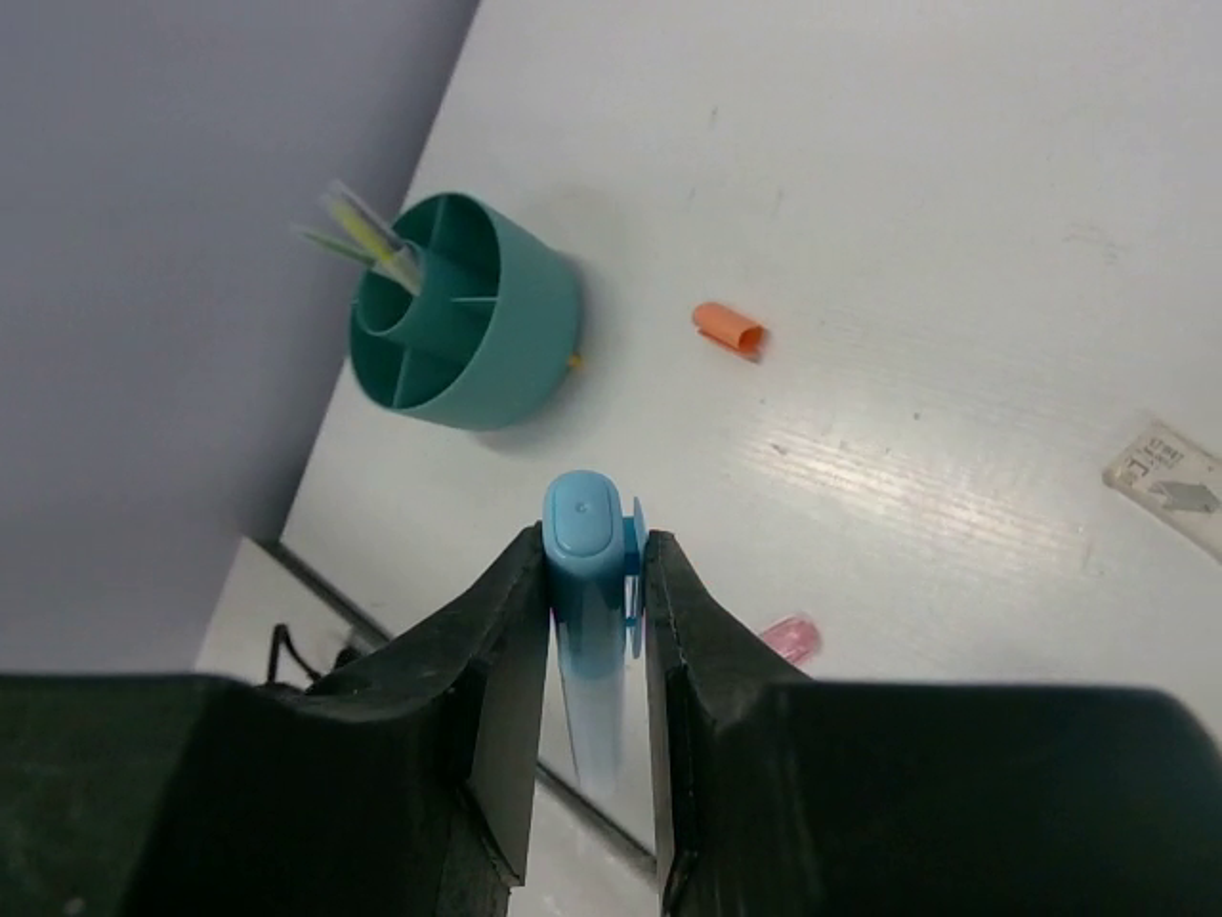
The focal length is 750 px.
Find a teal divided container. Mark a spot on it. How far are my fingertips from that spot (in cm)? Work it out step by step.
Where the fingertips would meet: at (598, 549), depth ≈ 14.9 cm
Teal divided container: at (461, 348), depth ≈ 49.1 cm
Forward = object depth - fingertip depth = 49.1 - 14.9 = 34.2 cm
Right of the fingertips ≈ -10.3 cm
Down from the fingertips ≈ -8.7 cm
Total distance = √(forward² + right² + down²) = √(34.2² + (-10.3)² + (-8.7)²) = 36.8 cm
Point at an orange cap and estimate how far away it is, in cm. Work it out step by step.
Position in the image: (718, 323)
Edges: (693, 310), (760, 344)
Size in pixels = √((760 - 693)² + (344 - 310)²) = 75 px
Actual size ≈ 4.5 cm
Distance from the camera = focal length · actual size / size in pixels = 750 · 4.5 / 75 = 45.0 cm
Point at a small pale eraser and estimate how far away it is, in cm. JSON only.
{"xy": [1165, 472], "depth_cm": 30.8}
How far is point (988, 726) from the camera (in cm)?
3.3
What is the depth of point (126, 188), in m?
0.559
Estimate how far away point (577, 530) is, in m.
0.129
